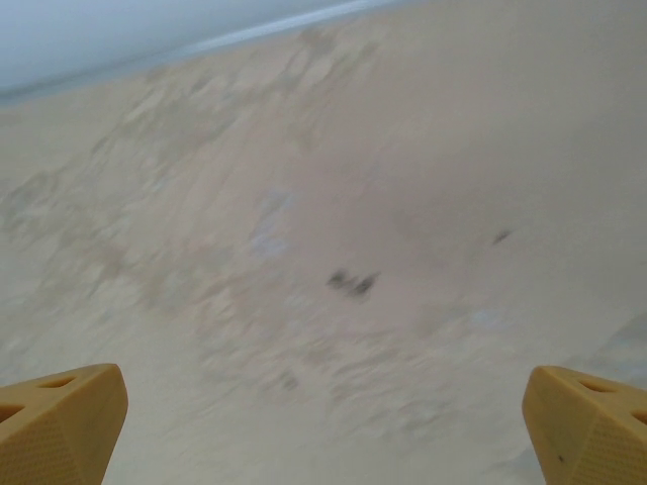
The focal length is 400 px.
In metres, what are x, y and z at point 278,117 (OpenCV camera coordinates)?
(-0.037, -0.106, 0.344)

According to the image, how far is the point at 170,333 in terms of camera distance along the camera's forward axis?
0.283 m

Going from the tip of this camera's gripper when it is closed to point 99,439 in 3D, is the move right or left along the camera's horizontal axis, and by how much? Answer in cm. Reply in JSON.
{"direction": "left", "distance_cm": 4.9}

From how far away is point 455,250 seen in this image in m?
0.259

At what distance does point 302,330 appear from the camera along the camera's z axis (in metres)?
0.260

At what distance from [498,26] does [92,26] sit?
44.3 centimetres

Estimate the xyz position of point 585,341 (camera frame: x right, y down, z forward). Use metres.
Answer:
(0.147, 0.056, 0.219)

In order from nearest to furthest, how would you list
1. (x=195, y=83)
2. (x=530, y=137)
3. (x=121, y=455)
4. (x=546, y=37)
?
(x=121, y=455) < (x=530, y=137) < (x=546, y=37) < (x=195, y=83)

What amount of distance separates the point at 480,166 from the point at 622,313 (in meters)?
0.124

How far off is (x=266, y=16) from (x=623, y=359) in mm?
455

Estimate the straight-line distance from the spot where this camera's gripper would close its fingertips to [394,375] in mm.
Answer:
155

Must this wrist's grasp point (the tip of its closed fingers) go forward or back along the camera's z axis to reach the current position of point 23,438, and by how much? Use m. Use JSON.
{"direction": "back", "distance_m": 0.029}

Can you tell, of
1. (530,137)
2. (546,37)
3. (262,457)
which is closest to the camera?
(262,457)

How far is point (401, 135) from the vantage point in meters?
0.306

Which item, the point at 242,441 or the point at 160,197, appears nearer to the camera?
the point at 242,441

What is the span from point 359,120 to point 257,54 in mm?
143

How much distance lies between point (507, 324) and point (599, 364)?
4.9 centimetres

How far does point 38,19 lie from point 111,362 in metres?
0.415

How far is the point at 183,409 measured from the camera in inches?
10.13

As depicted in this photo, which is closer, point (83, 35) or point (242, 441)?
point (242, 441)

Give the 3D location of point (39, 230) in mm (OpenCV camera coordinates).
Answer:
(-254, -8, 357)

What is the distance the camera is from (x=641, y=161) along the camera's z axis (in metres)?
0.253

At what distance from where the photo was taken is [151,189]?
0.345m

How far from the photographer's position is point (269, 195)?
0.312 m

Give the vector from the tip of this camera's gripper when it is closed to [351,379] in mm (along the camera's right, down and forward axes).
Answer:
(18, 50, 147)

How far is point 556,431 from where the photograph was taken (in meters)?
0.082
